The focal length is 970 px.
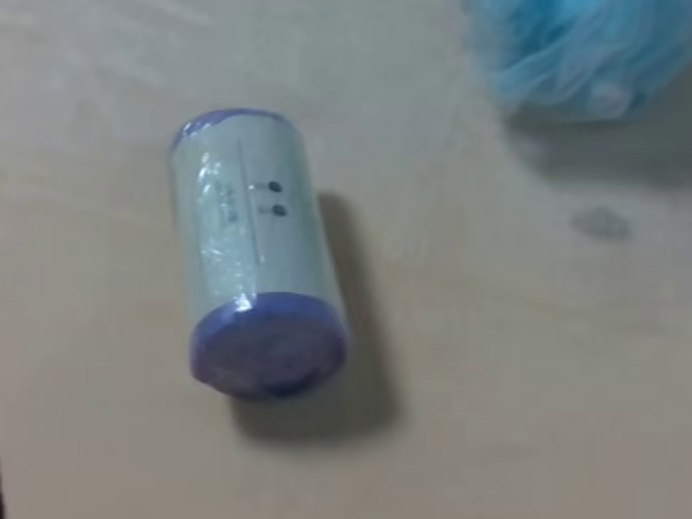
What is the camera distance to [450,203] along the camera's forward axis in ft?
1.535

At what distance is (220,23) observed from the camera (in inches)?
22.00

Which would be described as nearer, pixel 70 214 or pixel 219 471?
pixel 219 471

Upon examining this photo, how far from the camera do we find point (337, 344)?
0.384 metres

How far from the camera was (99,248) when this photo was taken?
46.7 cm

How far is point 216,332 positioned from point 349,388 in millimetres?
74

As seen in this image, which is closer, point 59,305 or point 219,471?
point 219,471

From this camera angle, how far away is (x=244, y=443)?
1.316 ft

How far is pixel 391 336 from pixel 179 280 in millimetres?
103

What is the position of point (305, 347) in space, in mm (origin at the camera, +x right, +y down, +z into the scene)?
(-16, 34, 382)

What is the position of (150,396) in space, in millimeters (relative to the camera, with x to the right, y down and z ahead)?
(-83, 58, 417)

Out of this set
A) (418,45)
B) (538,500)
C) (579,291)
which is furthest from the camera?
(418,45)

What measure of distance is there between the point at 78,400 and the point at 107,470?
0.120 feet

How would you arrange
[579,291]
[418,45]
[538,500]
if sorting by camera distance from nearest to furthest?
1. [538,500]
2. [579,291]
3. [418,45]

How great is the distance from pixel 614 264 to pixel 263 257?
16.5 cm

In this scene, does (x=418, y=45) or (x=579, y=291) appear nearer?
(x=579, y=291)

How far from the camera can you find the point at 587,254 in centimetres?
44.5

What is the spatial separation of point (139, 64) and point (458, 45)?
0.588ft

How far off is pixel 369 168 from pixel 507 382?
13.5cm

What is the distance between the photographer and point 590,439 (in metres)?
0.392

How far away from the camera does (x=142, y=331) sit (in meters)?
0.437

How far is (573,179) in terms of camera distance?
471 millimetres

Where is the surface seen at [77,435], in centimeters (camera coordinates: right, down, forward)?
(-11.2, 7.3, 40.9)
